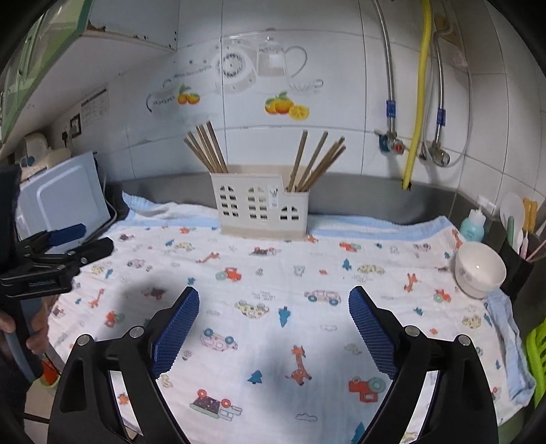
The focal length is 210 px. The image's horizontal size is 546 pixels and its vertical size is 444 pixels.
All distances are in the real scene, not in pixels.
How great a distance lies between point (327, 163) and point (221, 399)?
35.7cm

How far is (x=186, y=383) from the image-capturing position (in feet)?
0.611

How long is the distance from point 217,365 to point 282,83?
52.9cm

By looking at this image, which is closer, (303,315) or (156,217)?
(303,315)

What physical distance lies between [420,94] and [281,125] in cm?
33.8

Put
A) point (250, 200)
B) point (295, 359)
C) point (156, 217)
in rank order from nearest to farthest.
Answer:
point (295, 359) → point (250, 200) → point (156, 217)

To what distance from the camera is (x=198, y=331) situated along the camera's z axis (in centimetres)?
25.5

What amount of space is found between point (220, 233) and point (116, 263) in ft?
0.853

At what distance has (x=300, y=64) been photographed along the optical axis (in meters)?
0.352

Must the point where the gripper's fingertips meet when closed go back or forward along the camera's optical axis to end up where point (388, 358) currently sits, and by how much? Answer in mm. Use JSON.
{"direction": "back", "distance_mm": 66}

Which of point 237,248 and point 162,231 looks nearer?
point 237,248

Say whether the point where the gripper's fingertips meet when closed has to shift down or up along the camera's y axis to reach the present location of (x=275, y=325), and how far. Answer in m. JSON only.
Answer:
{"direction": "down", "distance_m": 0.089}

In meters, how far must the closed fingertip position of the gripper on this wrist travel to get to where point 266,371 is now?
0.148

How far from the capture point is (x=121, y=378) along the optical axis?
0.562 ft

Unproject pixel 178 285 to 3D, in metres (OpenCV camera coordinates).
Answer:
(-0.161, 0.091, 0.330)

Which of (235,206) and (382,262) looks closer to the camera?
(382,262)

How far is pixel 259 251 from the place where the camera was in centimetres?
40.8

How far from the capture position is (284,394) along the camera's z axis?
181 mm

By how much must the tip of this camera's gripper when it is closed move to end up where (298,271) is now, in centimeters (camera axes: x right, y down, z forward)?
(4.4, 3.1, 22.7)

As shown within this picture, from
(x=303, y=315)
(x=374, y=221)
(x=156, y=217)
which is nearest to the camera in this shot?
(x=303, y=315)

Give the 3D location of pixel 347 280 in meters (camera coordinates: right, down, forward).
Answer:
(0.127, 0.080, 0.332)

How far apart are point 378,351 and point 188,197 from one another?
0.554 m

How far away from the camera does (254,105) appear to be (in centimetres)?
41.7

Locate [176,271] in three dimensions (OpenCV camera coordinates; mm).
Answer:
(-178, 73, 359)

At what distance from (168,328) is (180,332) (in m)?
0.012

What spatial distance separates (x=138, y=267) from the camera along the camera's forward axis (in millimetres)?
365

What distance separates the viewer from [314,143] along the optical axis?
0.449 meters
